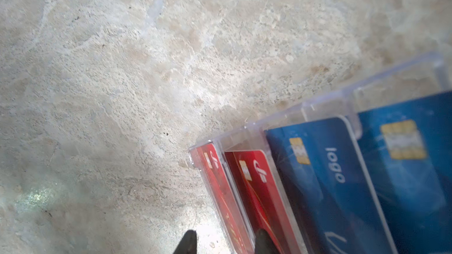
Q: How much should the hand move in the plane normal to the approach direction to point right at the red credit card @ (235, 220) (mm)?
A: right by 10 millimetres, then down by 22 millimetres
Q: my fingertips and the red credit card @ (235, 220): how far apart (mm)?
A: around 39 millimetres
